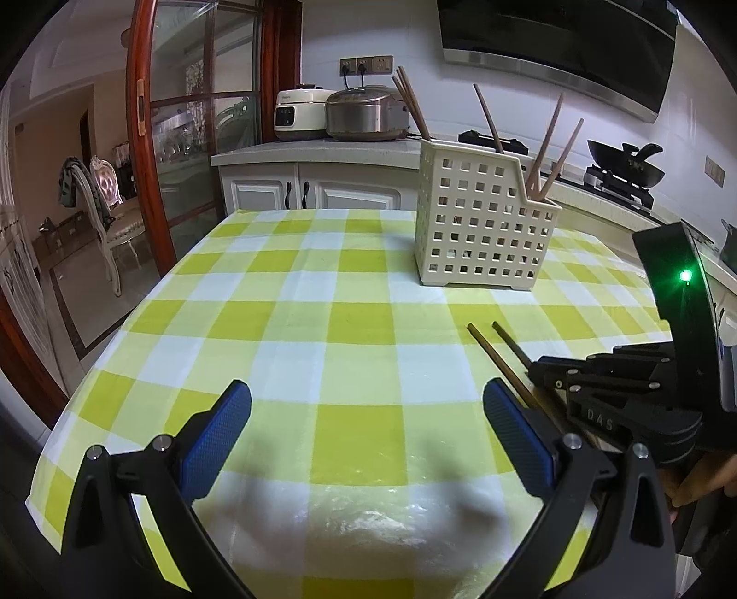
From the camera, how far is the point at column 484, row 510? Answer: 120 mm from the camera.
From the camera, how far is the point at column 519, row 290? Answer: 301 mm from the camera.
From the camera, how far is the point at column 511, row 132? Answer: 889 mm from the camera.
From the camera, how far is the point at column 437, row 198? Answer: 241 mm from the camera.
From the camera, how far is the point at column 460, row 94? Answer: 887 mm from the camera.
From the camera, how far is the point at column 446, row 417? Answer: 175 mm from the camera.
